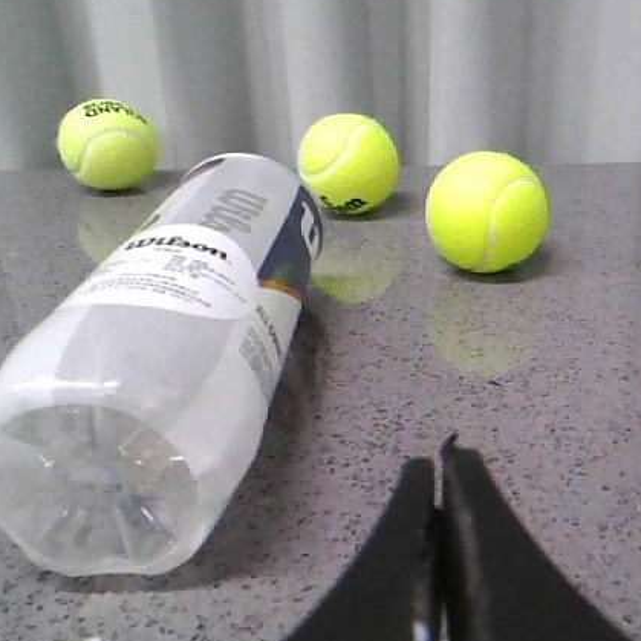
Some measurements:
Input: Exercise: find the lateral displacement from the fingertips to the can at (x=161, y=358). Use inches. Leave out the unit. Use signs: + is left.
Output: 3
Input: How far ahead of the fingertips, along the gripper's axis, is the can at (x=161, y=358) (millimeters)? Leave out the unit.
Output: 92
